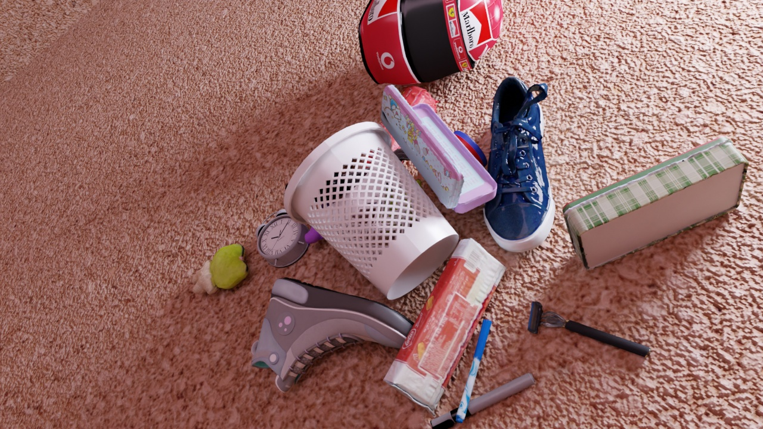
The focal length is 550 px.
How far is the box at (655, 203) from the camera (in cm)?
67.6
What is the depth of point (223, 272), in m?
0.972
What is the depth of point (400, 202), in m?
0.887
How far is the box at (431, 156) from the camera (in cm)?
79.1
